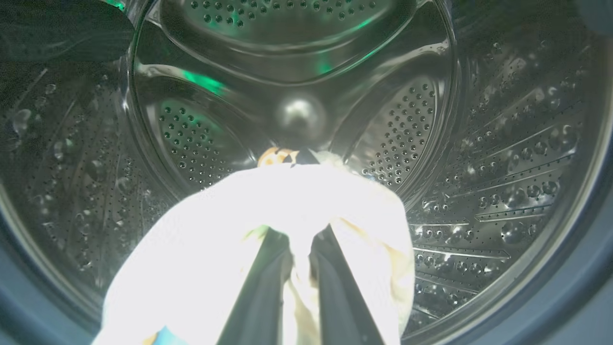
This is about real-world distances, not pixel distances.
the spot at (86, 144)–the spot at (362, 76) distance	374 mm
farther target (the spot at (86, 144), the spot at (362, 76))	the spot at (362, 76)
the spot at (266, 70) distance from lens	350 mm
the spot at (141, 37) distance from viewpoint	311 mm
